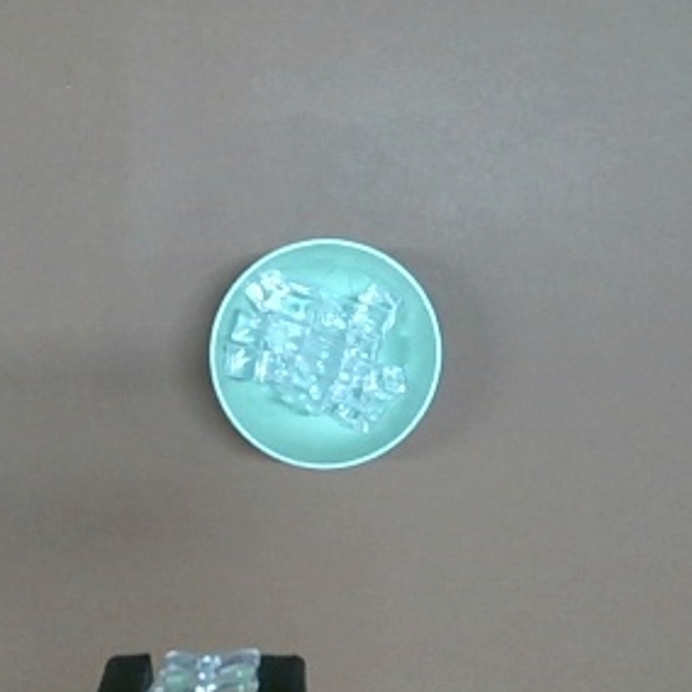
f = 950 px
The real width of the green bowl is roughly 13.5 cm.
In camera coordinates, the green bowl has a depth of 56.6 cm.
